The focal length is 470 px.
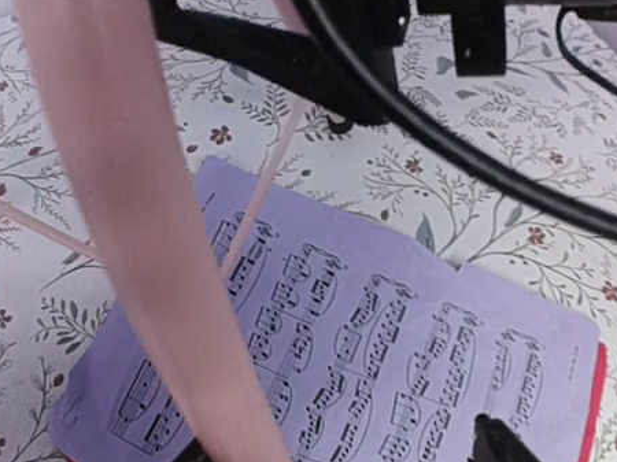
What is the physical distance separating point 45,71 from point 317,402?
0.781 ft

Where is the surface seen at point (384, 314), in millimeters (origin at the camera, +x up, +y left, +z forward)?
(-50, -45, 274)

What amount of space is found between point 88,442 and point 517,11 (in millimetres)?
584

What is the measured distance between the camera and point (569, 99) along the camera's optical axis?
40.3 cm

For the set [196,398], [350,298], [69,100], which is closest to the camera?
[69,100]

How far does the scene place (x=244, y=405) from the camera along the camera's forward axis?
6.3 cm

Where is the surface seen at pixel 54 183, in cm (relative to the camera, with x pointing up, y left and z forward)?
(3.1, 17.9, 29.6)

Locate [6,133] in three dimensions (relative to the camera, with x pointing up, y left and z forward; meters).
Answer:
(0.072, 0.240, 0.311)

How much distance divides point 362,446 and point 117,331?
15.1 cm

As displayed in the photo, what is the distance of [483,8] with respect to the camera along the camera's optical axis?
95 millimetres

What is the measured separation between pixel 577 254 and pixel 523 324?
0.08m

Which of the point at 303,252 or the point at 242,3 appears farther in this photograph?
the point at 242,3

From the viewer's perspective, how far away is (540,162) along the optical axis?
356 millimetres

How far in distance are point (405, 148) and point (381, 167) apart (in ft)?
0.09

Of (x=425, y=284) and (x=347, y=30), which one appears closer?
(x=347, y=30)

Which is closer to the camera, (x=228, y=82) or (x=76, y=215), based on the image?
(x=76, y=215)

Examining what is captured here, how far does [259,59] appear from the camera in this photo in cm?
11.1

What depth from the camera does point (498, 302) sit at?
0.29 meters

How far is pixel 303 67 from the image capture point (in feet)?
0.35

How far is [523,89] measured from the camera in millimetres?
399

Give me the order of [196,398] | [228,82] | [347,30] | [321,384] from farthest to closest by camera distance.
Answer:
1. [228,82]
2. [321,384]
3. [347,30]
4. [196,398]

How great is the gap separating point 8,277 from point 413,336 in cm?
25.7

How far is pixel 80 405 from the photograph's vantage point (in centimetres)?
22.3
